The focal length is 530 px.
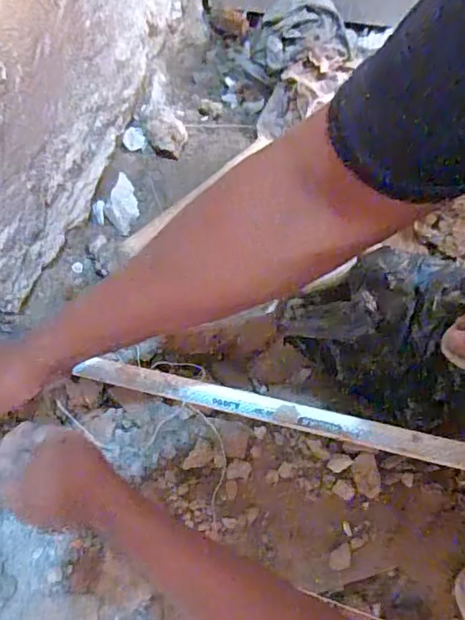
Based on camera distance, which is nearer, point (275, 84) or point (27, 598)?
point (27, 598)

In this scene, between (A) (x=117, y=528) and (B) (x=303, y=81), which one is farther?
(B) (x=303, y=81)

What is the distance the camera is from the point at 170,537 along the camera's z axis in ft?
1.739

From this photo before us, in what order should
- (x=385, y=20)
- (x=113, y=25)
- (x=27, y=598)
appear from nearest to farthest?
(x=27, y=598) → (x=113, y=25) → (x=385, y=20)

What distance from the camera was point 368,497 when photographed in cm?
55.1

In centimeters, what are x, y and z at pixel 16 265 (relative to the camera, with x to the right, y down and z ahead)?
(-25.1, -5.1, 60.5)

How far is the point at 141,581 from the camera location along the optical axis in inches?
19.57

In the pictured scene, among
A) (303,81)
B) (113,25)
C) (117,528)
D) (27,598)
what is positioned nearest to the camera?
(27,598)

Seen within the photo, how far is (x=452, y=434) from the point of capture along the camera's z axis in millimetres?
576

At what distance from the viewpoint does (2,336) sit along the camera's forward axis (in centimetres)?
62.3

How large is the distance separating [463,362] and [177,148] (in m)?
0.493

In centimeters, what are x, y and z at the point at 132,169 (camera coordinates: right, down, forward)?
(-14.8, -19.9, 79.0)

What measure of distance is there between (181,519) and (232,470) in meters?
0.076

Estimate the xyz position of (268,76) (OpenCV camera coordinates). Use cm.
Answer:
(4.8, -34.4, 85.9)

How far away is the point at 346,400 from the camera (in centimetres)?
62.0

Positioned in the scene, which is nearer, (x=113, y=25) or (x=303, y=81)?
(x=113, y=25)

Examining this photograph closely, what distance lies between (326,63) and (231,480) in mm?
618

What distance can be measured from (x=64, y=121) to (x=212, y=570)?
0.534 metres

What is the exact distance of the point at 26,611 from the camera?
0.466 metres

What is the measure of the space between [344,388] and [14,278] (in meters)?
0.405

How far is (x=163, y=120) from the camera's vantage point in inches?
32.51

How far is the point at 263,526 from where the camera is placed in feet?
1.781

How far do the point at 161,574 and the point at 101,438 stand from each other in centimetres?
16.4
